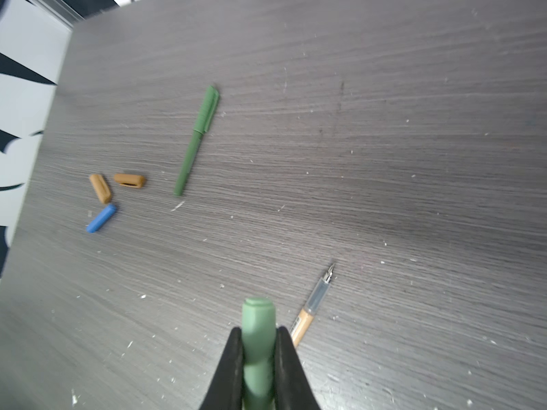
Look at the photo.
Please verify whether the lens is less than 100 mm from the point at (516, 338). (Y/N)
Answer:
N.
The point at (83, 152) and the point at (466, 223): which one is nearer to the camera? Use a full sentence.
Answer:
Depth-wise, of the point at (83, 152) and the point at (466, 223), the nearer is the point at (466, 223).
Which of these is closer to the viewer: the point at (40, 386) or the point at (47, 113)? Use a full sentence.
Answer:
Between the point at (47, 113) and the point at (40, 386), the nearer to the camera turns out to be the point at (40, 386).
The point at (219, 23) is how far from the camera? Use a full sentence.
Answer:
From the viewpoint of this photo, the point at (219, 23) is 322 mm away.
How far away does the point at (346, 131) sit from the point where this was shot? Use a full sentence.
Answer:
The range from the camera to the point at (346, 131) is 228 mm.
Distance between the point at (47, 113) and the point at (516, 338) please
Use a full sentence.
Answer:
The straight-line distance between the point at (47, 113) and the point at (516, 338) is 838 mm.
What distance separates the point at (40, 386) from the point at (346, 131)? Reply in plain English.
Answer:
Straight-line distance, the point at (40, 386) to the point at (346, 131): 554 mm.
